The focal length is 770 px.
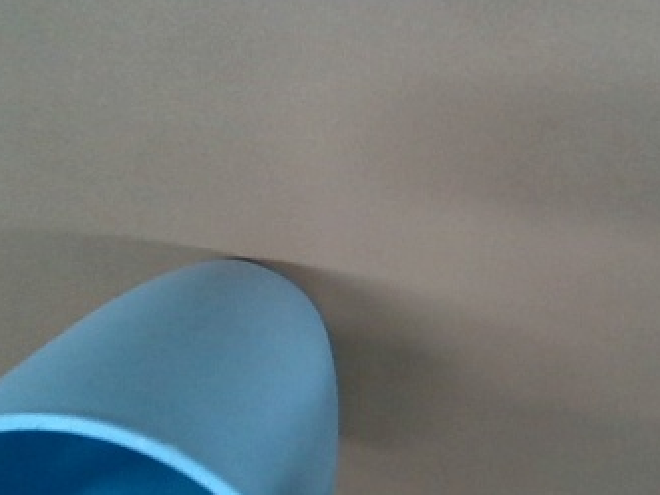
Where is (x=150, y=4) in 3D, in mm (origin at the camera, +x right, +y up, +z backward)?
(-44, 59, -200)

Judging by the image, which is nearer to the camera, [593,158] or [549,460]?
[593,158]

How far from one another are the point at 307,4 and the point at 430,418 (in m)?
0.120

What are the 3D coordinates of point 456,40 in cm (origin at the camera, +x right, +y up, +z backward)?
(3.1, 5.0, -19.1)

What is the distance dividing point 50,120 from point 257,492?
0.132 meters

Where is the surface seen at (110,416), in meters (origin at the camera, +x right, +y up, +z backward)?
(-0.034, -0.026, -0.121)

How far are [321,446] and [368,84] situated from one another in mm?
91

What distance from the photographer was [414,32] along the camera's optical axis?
192 millimetres

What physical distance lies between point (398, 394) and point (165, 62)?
0.364 feet

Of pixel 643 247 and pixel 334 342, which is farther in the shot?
pixel 334 342

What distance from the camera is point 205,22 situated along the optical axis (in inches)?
7.83

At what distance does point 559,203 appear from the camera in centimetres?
20.0

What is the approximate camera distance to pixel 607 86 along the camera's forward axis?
0.619ft

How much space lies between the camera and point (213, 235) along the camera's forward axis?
0.217 m

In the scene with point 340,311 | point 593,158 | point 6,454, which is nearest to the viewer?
point 6,454

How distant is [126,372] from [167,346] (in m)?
0.014

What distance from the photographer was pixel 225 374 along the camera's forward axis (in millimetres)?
147

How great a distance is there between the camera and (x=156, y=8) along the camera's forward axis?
7.87 inches

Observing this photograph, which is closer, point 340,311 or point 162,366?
point 162,366

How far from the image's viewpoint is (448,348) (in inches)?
8.58

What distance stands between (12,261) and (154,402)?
0.393ft

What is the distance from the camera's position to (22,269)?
23.0cm

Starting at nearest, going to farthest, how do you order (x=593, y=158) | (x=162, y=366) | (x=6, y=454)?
1. (x=162, y=366)
2. (x=6, y=454)
3. (x=593, y=158)
